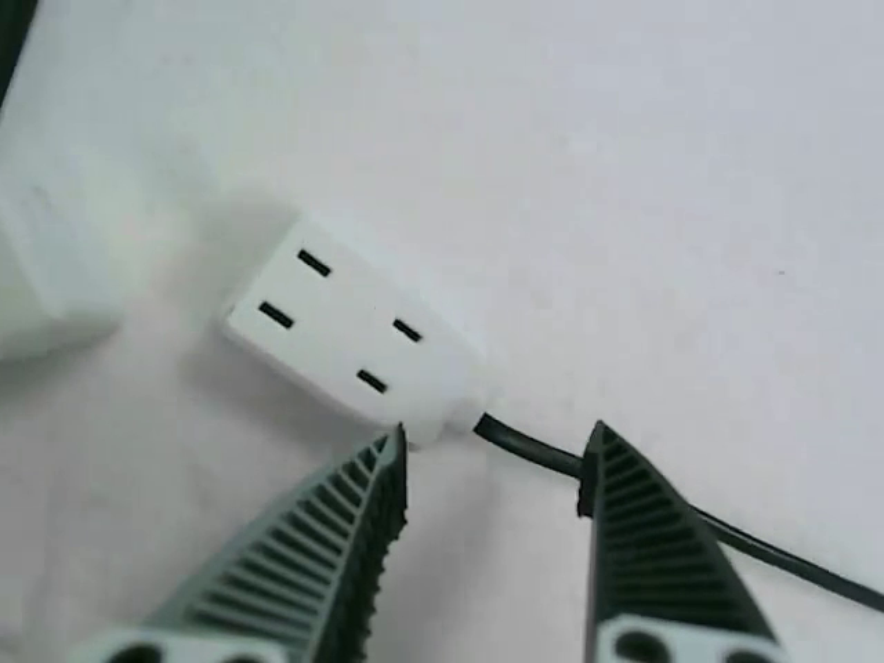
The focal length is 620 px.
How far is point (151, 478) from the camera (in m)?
0.135
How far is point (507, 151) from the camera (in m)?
0.154
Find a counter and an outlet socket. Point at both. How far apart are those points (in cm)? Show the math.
Counter: at (622, 166), depth ≈ 16.0 cm
Outlet socket: at (352, 332), depth ≈ 13.2 cm
Difference in the image plane ≈ 7.8 cm
Depth difference = 16.0 − 13.2 = 2.8 cm
Straight-line distance = √(difference in the image plane² + depth difference²) = √(7.8² + 2.8²) = 8.3 cm
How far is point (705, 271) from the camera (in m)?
0.164
